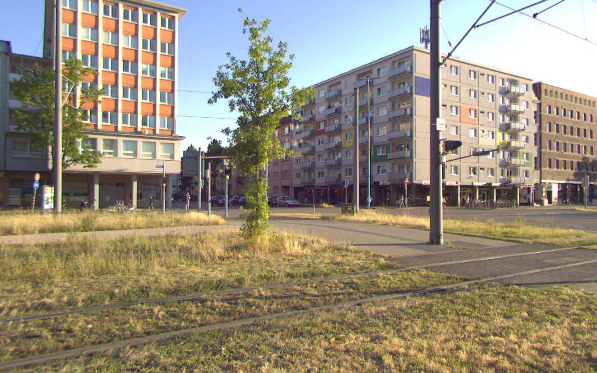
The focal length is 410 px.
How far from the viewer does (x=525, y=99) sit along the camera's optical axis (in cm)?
7154

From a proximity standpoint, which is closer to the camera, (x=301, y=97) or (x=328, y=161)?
(x=301, y=97)

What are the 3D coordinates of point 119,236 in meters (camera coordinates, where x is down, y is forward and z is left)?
(1.43, 11.83, 5.36)

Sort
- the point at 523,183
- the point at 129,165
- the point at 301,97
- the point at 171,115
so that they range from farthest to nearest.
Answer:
the point at 523,183
the point at 171,115
the point at 129,165
the point at 301,97

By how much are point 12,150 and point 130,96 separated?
14.6 meters

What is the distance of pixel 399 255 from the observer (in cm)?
956

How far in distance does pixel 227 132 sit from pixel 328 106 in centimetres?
6094

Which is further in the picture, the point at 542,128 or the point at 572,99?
the point at 572,99

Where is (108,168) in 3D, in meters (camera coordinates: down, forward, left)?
(-1.90, 44.19, 21.20)

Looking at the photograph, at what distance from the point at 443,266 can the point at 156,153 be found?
4195 cm

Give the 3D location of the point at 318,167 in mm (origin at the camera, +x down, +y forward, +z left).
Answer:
(-3285, 73258, -3512)

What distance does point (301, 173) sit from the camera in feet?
256

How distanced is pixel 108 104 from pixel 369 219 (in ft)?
116

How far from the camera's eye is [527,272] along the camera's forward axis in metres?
7.89

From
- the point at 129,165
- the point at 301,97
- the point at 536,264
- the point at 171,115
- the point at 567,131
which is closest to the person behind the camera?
the point at 536,264

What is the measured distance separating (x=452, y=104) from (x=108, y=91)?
4744 centimetres

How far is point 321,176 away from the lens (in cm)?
7266

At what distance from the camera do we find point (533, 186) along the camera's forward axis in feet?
242

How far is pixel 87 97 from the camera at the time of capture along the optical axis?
36446mm

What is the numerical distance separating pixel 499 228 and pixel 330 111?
5607cm

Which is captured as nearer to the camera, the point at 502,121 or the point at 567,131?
the point at 502,121

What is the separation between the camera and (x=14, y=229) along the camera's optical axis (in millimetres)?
13861

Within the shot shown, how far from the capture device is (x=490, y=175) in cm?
6584
